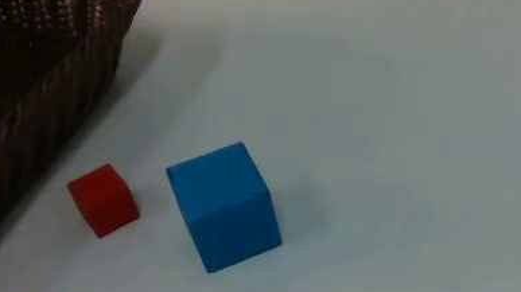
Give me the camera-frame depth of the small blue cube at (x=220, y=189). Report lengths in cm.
The small blue cube at (x=220, y=189) sits about 47.3 centimeters away.
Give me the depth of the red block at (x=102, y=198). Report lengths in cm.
The red block at (x=102, y=198) sits about 50.5 centimeters away.
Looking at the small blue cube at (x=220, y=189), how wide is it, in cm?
Around 5.0 centimeters across.
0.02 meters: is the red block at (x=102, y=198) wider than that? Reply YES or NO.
YES.
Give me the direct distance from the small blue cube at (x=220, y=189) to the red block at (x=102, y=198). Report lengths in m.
Looks like 0.084 meters.
